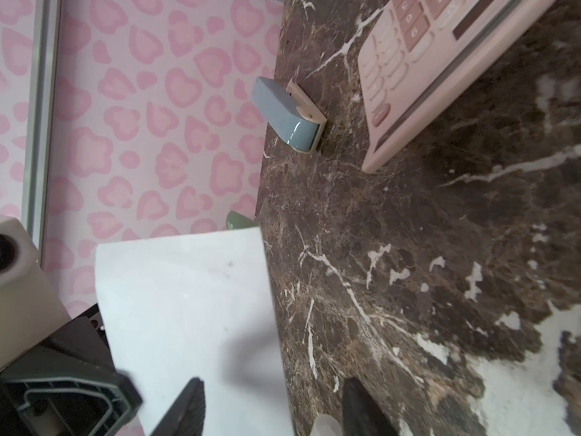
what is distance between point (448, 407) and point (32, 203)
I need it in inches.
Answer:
24.8 inches
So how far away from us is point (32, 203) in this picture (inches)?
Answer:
18.4 inches
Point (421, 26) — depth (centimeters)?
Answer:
19.0 centimeters
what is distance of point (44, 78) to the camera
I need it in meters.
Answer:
0.443 meters
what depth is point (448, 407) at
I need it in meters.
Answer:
0.178 meters
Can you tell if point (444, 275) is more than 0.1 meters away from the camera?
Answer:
Yes
